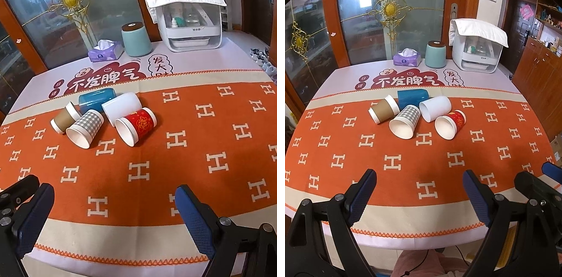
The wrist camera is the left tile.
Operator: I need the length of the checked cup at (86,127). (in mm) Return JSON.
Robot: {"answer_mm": 107}
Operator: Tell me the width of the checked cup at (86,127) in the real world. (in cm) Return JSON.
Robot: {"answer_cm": 6.2}
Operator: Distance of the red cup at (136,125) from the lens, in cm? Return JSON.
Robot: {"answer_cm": 36.5}
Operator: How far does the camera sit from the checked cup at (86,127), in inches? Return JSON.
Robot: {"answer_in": 16.2}
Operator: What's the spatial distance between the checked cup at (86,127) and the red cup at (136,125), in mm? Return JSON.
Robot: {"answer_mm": 126}
